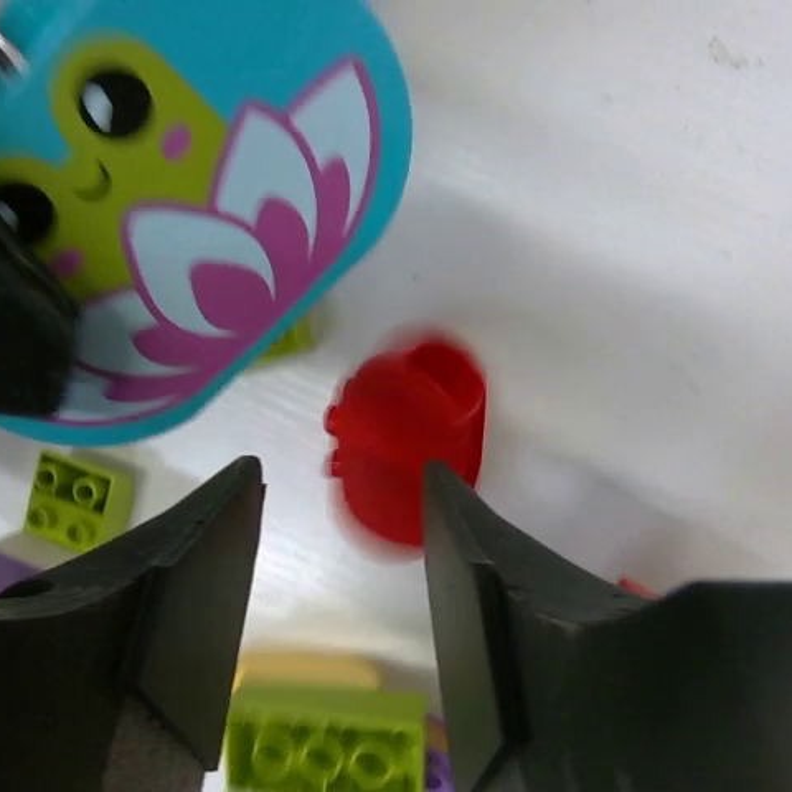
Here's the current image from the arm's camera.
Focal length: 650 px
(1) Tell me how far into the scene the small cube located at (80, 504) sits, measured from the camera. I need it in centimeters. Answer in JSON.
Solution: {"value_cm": 23.1}
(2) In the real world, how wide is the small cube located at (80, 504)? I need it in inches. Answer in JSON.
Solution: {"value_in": 1.4}
